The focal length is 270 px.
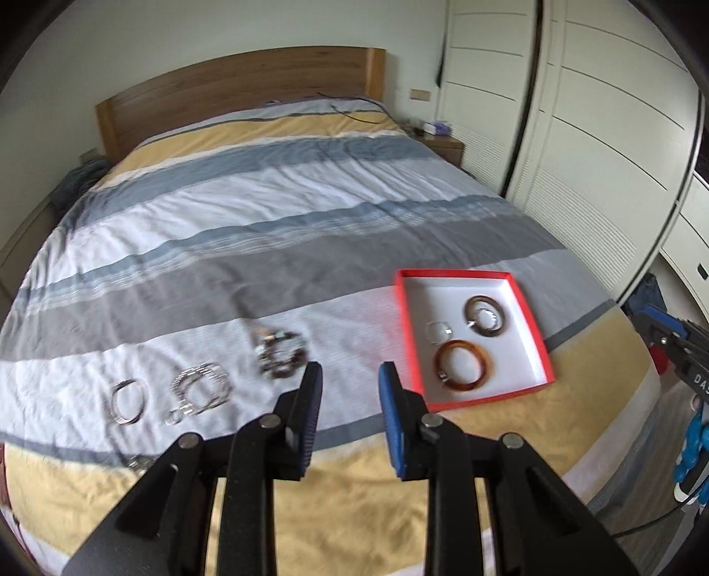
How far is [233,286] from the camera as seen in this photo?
414mm

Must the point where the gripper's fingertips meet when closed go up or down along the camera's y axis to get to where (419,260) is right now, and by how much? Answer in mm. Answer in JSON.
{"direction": "up", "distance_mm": 102}

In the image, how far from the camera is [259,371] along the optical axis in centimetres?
32.5

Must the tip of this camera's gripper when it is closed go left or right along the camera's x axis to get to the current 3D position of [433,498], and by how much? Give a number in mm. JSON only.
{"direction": "right", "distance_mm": 19}

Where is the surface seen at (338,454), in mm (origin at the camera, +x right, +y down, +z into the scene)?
(-14, 170, 263)

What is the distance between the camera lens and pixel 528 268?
46.7 centimetres

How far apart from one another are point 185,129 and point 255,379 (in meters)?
1.342

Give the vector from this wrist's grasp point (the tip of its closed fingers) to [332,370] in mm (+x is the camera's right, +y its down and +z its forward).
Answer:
(-23, 55, 202)

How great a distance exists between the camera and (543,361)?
312 mm

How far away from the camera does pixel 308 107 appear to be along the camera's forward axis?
3.787 ft

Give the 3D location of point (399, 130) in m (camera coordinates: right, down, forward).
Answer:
(0.250, -0.854, 1.185)

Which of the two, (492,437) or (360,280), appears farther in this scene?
(360,280)

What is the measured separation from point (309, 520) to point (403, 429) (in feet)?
0.770

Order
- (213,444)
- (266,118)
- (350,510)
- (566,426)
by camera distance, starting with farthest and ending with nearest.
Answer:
(266,118)
(566,426)
(350,510)
(213,444)

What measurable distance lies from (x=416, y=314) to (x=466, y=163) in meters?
1.656

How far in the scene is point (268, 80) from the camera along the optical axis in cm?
115.2

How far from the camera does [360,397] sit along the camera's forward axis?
0.310 m

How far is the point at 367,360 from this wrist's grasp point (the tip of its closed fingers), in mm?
217

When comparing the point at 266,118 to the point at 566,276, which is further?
the point at 266,118

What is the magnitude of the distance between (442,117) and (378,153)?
1206mm

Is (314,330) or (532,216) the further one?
(532,216)

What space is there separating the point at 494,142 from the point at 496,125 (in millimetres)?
115

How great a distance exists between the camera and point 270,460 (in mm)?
63

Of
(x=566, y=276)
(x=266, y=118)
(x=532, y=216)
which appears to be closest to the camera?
(x=566, y=276)

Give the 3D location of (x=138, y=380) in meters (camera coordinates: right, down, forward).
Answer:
(-0.305, 0.117, 0.289)

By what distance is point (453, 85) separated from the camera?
4.458 ft

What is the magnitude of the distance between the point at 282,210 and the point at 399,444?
59.0cm
